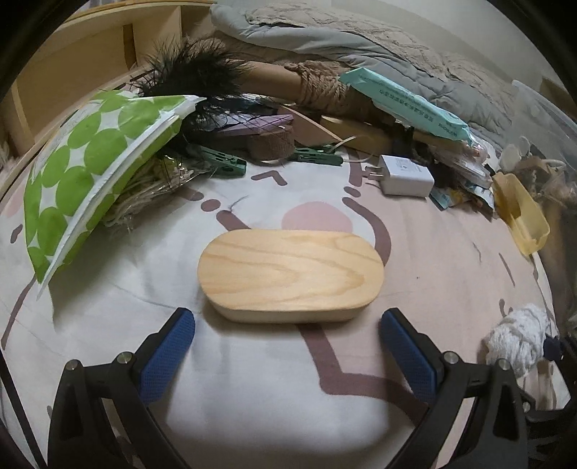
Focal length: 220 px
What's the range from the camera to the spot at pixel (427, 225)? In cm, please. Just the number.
15.6
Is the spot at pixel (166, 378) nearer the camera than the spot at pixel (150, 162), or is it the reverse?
spot at pixel (166, 378)
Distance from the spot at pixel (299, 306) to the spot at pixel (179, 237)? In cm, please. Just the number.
8.8
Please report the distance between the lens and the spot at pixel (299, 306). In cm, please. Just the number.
9.0
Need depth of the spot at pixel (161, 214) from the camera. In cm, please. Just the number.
13.7
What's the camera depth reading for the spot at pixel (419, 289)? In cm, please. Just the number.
11.9
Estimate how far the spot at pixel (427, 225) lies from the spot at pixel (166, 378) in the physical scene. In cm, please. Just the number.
20.0
